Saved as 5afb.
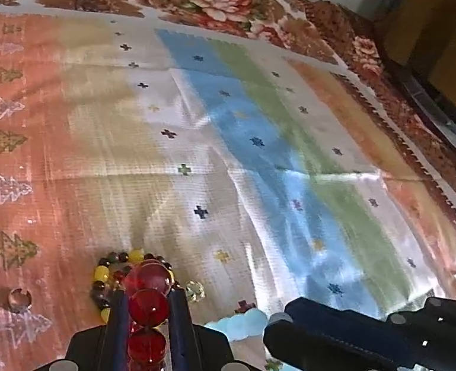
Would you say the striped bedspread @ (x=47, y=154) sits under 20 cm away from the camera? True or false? False
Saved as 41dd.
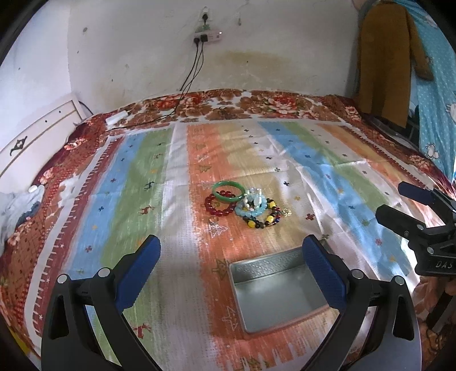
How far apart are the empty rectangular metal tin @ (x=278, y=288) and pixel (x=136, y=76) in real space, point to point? My estimate is 121.4 cm.
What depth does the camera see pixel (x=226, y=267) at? About 25.6 cm.
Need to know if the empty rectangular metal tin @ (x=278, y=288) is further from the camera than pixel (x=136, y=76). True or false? False
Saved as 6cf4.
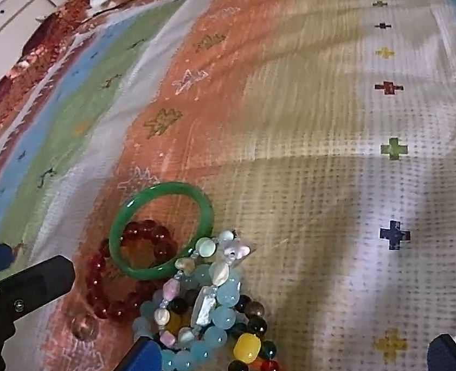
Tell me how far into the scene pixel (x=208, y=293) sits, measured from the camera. It's 16.0 cm away.
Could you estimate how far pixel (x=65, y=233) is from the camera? The depth is 26.5 cm.
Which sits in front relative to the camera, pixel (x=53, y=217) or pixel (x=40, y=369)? That's pixel (x=40, y=369).
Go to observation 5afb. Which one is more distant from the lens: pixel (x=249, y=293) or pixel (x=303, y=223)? Pixel (x=303, y=223), it's more distant.
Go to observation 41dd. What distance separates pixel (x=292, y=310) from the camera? Around 19.2 cm.
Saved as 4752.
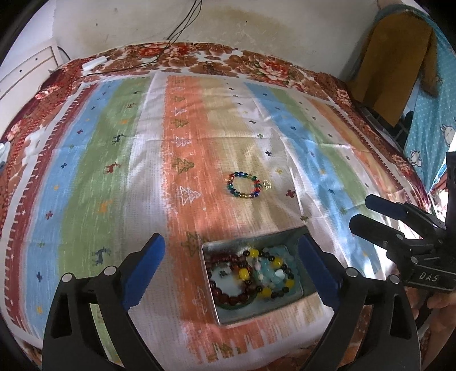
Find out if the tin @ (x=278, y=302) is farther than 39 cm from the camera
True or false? False
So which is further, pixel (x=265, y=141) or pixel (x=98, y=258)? Pixel (x=265, y=141), I'd say.
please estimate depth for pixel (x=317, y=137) 50.8 cm from the camera.
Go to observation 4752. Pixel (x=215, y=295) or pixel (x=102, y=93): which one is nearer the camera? Pixel (x=215, y=295) is closer to the camera.
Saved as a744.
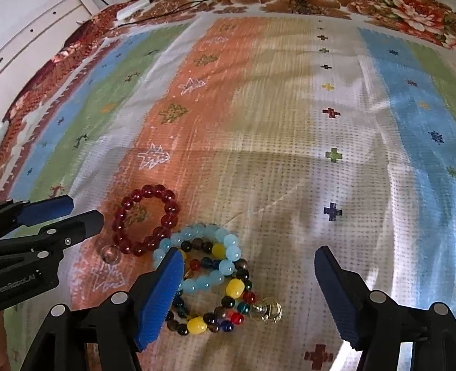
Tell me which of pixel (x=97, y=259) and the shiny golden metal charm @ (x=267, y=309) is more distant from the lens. Pixel (x=97, y=259), it's more distant.
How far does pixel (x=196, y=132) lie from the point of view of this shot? It's 25.5 cm away.
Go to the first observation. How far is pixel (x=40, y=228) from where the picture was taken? Looks like 28.6 cm.
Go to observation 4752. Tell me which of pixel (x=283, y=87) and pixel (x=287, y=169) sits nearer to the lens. That's pixel (x=287, y=169).
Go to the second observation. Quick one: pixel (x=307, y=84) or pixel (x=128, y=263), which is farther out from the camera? It would be pixel (x=307, y=84).
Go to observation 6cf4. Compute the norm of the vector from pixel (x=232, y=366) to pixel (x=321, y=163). It's about 12.6 cm.
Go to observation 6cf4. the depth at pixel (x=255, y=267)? I'd say 17.6 cm.
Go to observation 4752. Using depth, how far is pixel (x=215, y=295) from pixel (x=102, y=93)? approx 66.2 cm
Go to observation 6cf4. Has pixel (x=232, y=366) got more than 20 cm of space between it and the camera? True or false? False
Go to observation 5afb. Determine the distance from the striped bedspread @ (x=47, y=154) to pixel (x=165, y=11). 54.2 cm or so.
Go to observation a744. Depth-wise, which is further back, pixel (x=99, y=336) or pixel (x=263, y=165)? My answer is pixel (x=263, y=165).
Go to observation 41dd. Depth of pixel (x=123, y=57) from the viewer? It's about 69.2 cm away.
